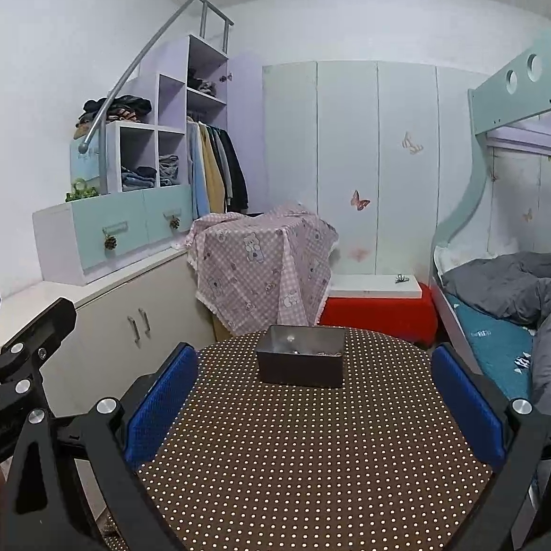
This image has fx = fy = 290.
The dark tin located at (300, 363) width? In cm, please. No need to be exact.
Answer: 14 centimetres.
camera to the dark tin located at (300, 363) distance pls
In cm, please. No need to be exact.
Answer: 45 centimetres.
